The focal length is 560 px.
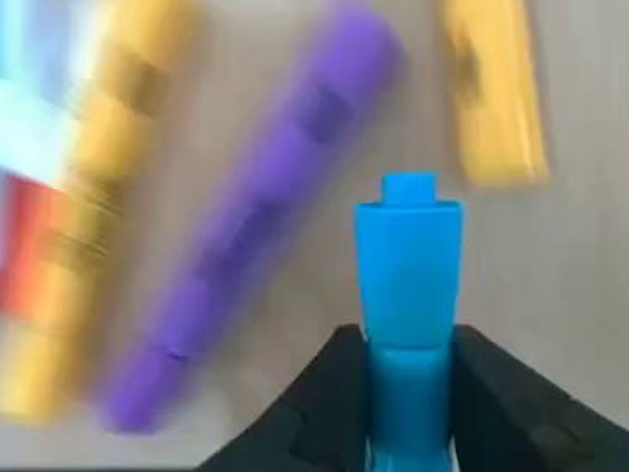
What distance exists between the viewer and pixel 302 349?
15.0 centimetres

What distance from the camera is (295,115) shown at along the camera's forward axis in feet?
0.43

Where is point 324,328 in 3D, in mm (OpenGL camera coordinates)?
(3, -25, -149)

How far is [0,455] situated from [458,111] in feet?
0.53

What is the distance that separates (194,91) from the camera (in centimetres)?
15.1

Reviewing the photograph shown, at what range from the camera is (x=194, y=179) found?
5.99 inches

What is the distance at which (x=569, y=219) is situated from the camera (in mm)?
137

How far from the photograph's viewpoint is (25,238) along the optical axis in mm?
150

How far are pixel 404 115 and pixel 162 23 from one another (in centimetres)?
6.3

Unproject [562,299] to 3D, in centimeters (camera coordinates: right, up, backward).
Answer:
(6.2, -1.6, -13.8)

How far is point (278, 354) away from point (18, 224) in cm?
7.6

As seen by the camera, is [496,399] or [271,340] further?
[271,340]

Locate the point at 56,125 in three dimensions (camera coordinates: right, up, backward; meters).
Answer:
(-0.065, 0.028, -0.147)

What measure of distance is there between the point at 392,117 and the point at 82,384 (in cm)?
11.4

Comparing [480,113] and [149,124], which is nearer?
[480,113]

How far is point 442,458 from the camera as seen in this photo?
0.314 ft

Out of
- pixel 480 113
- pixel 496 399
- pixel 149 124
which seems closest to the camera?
pixel 496 399

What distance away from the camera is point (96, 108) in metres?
0.14

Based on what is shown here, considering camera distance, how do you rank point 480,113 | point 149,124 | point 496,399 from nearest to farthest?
point 496,399 → point 480,113 → point 149,124

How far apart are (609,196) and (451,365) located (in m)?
0.07

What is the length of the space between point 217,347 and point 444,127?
0.08 m

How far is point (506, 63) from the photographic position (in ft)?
0.40
